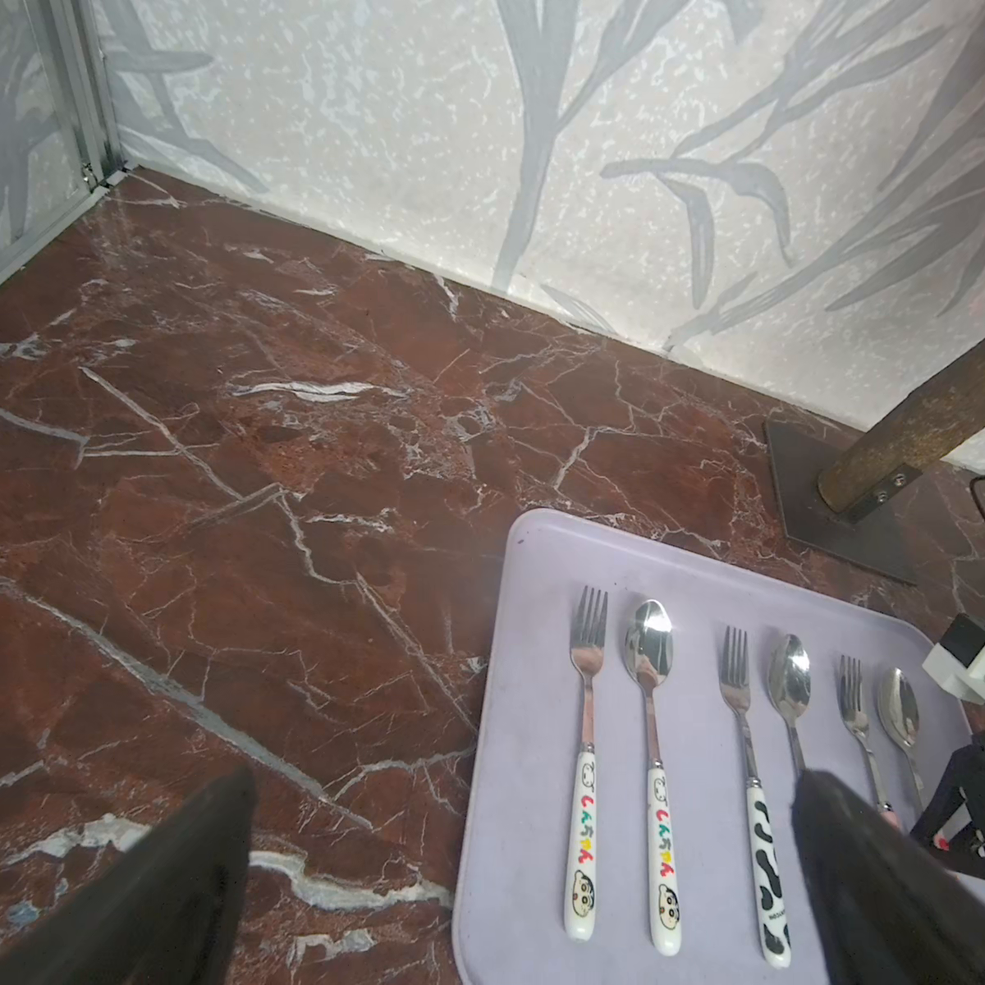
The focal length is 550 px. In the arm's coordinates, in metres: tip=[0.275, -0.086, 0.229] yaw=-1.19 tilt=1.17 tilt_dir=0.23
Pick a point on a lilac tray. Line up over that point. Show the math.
Lilac tray: pixel (562, 552)
Going straight down, the gripper lands at: (365, 902)
Offset right in the picture ≈ 0.108 m
Offset up in the picture ≈ 0.200 m
Picture right, in the arm's axes = (cos(yaw), sin(yaw)) = (cos(-1.19), sin(-1.19)) = (0.372, -0.928)
Picture up, in the arm's axes = (-sin(yaw), cos(yaw)) = (0.928, 0.372)
Move = offset right · picture right + offset up · picture up = 0.108 · (0.372, -0.928) + 0.200 · (0.928, 0.372) = (0.226, -0.026) m
Target = tip + move = (0.275, -0.086) + (0.226, -0.026) = (0.501, -0.112) m
Distance to move = √(0.226² + (-0.026)²) = 0.227 m
Lined up already (within 0.02 m)? 0.227 ≥ 0.02, so no
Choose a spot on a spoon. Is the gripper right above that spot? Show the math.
Spoon: pixel (650, 651)
Going straight down, the gripper lands at: (365, 902)
Offset right in the picture ≈ 0.161 m
Offset up in the picture ≈ 0.130 m
Picture right, in the arm's axes = (cos(yaw), sin(yaw)) = (cos(-1.19), sin(-1.19)) = (0.372, -0.928)
Picture up, in the arm's axes = (-sin(yaw), cos(yaw)) = (0.928, 0.372)
Move = offset right · picture right + offset up · picture up = 0.161 · (0.372, -0.928) + 0.130 · (0.928, 0.372) = (0.181, -0.101) m
Target = tip + move = (0.275, -0.086) + (0.181, -0.101) = (0.456, -0.187) m
Distance to move = √(0.181² + (-0.101)²) = 0.207 m
Lined up (within 0.02 m)? 0.207 ≥ 0.02, so no
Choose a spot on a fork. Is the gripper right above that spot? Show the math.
Fork: pixel (590, 613)
Going straight down, the gripper lands at: (365, 902)
Offset right in the picture ≈ 0.125 m
Offset up in the picture ≈ 0.156 m
Picture right, in the arm's axes = (cos(yaw), sin(yaw)) = (cos(-1.19), sin(-1.19)) = (0.372, -0.928)
Picture up, in the arm's axes = (-sin(yaw), cos(yaw)) = (0.928, 0.372)
Move = offset right · picture right + offset up · picture up = 0.125 · (0.372, -0.928) + 0.156 · (0.928, 0.372) = (0.191, -0.058) m
Target = tip + move = (0.275, -0.086) + (0.191, -0.058) = (0.466, -0.144) m
Distance to move = √(0.191² + (-0.058)²) = 0.200 m
Lined up (within 0.02 m)? 0.200 ≥ 0.02, so no
